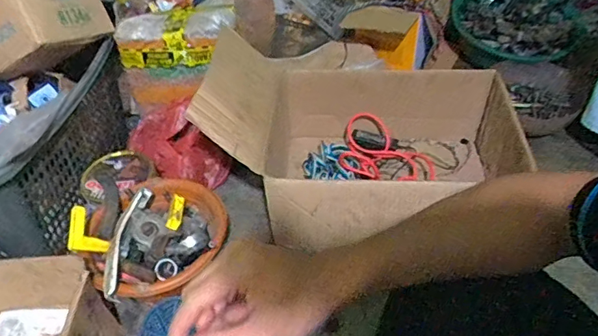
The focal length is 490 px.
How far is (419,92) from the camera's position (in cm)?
112.2

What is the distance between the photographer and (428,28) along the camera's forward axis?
1296 mm

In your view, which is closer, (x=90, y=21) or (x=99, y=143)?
(x=90, y=21)

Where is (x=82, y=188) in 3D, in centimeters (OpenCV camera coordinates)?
(-43.8, 4.1, 98.8)

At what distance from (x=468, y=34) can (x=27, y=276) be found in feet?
3.876

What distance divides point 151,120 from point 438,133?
2.267 feet

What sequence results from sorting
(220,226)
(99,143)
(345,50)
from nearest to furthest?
(220,226)
(99,143)
(345,50)

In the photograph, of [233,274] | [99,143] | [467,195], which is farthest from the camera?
[99,143]

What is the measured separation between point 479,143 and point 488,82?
0.170 meters

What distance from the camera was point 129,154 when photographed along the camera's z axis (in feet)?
3.435

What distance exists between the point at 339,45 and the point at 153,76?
0.592 meters

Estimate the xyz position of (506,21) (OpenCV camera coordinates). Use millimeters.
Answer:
(553, -390, 1301)

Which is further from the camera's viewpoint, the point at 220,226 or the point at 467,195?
the point at 220,226

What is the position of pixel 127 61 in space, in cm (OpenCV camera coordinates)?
(-37.4, -23.3, 106.4)

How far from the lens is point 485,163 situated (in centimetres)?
110.7

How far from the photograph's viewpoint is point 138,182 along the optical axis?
38.25 inches

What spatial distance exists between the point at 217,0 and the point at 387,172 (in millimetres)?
569

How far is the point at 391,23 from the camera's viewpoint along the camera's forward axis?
1.237 m

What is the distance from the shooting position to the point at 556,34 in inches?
50.60

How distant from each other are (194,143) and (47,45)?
0.355 metres

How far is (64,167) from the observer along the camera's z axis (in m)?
0.944

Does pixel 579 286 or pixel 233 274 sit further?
pixel 579 286

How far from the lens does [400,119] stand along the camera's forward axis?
3.907 ft
